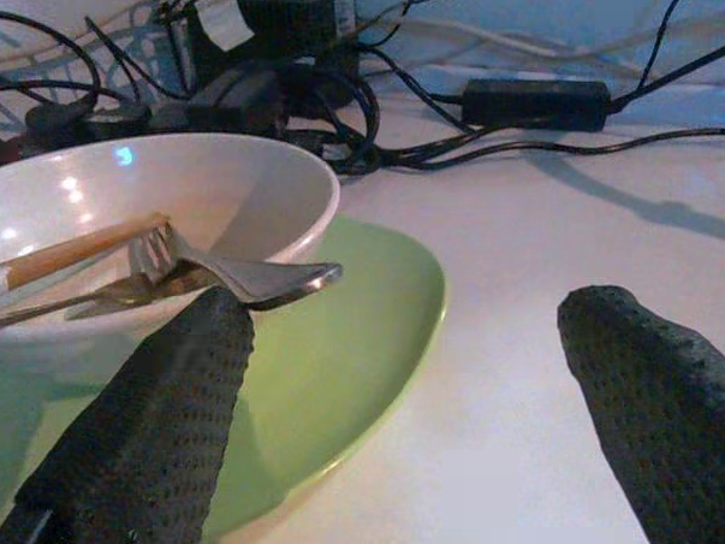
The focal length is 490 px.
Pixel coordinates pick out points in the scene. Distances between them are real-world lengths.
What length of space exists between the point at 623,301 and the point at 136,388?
8.0cm

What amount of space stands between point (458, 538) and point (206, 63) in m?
0.48

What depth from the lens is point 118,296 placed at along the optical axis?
19.9 centimetres

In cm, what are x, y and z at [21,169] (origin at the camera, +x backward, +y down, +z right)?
(-21.8, -4.6, -15.3)

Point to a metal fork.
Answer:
(238,277)

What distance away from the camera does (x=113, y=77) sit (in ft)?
1.60

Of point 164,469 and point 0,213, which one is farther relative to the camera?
point 0,213

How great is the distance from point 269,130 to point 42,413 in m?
0.23

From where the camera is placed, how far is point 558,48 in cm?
45.4

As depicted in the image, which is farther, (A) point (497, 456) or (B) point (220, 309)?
(A) point (497, 456)

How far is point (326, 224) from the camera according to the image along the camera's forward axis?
0.551 ft

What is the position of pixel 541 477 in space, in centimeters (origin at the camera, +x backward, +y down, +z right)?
(-16.5, 7.1, 6.2)

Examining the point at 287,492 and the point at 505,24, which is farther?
the point at 505,24

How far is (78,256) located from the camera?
18.9cm

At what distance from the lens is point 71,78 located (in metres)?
0.45

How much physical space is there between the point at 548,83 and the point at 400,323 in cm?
35.3

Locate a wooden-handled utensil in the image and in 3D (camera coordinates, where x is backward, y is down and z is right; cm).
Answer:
(70, 255), at (-18.4, -0.6, -11.0)

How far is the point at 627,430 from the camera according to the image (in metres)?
0.08

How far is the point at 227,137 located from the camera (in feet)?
0.81

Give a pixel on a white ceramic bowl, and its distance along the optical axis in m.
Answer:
(238,199), 0.238 m

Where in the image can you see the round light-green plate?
(352, 337)
